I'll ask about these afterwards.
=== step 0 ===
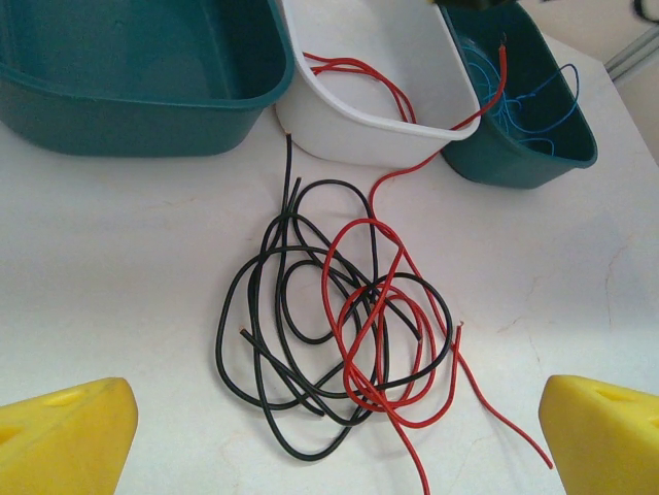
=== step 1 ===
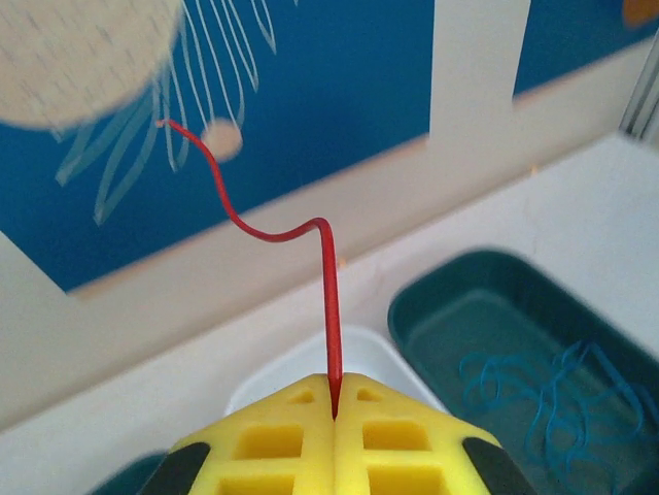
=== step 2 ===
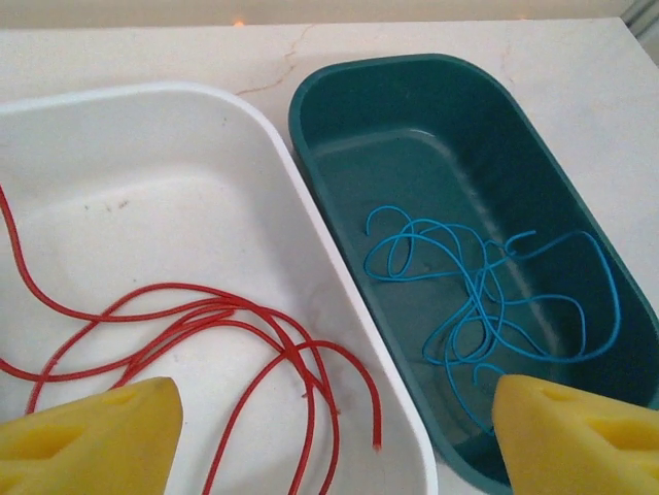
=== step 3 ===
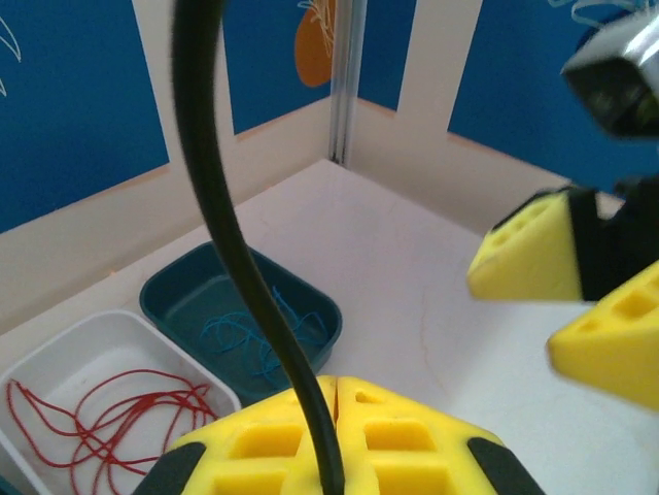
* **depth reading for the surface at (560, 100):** 601 mm.
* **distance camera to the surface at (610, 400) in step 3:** 499 mm.
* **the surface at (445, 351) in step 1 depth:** 418 mm.
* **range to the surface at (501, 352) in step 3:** 546 mm.
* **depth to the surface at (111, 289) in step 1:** 396 mm.
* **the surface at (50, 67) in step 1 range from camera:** 269 mm.
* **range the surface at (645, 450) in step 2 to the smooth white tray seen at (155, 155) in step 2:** 240 mm.
